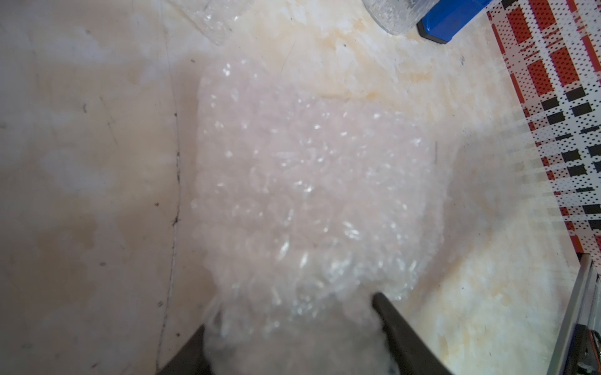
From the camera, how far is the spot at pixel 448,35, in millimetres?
The depth is 280 mm.

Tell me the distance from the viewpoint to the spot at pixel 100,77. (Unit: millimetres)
I'd say 97 mm.

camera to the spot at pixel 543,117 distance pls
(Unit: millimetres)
Its depth is about 422 mm.

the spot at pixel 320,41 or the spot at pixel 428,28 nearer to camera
The spot at pixel 320,41 is nearer the lens.

